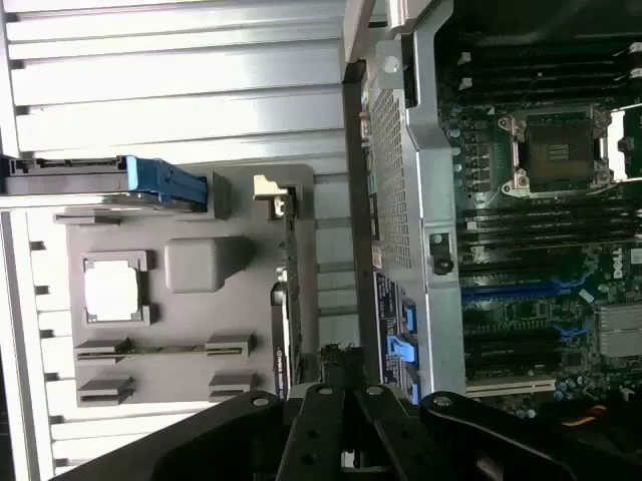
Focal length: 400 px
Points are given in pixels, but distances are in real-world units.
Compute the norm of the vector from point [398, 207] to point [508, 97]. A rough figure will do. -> about 179 mm
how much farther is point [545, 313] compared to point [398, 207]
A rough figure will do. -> about 108 mm
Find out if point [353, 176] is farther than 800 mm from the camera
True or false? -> false
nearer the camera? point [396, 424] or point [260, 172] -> point [396, 424]
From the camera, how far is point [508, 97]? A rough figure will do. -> about 326 mm
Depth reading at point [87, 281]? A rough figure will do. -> about 325 mm
